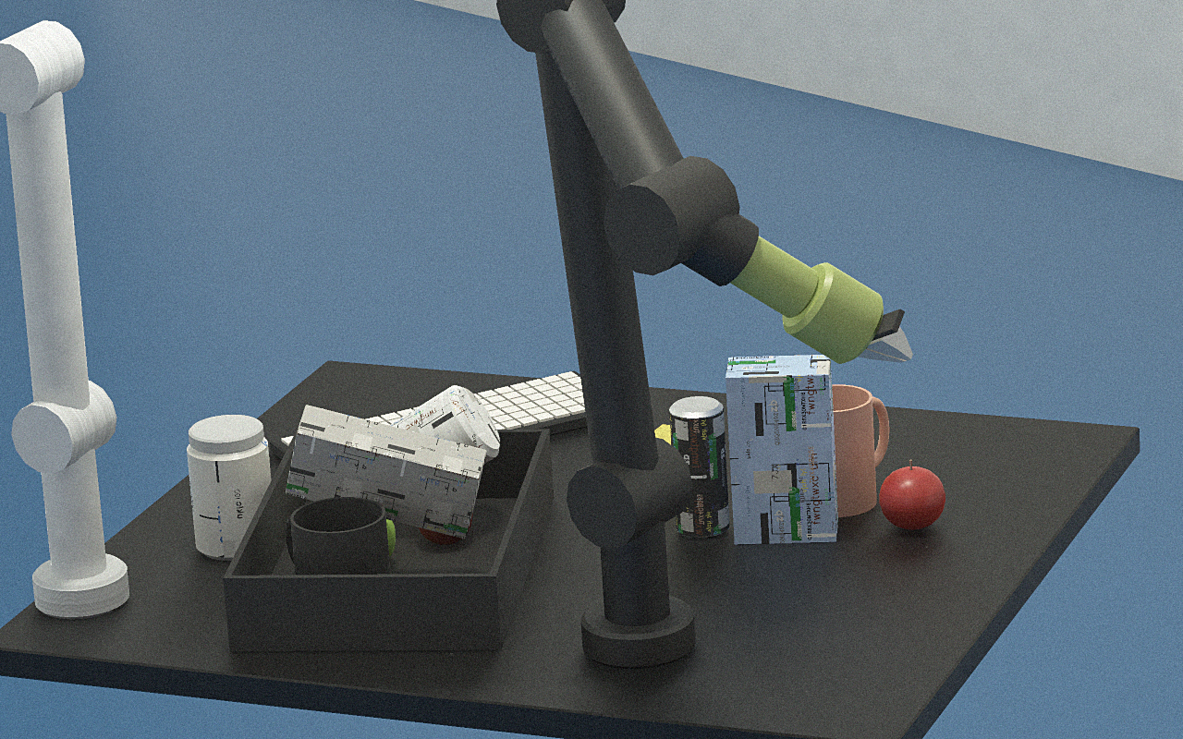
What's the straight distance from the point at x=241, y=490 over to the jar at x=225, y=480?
0.02 meters
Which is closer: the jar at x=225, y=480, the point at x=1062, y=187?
the jar at x=225, y=480
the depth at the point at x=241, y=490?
4.76 meters
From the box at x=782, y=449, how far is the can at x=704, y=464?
0.08 meters
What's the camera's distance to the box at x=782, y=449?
4.71 meters
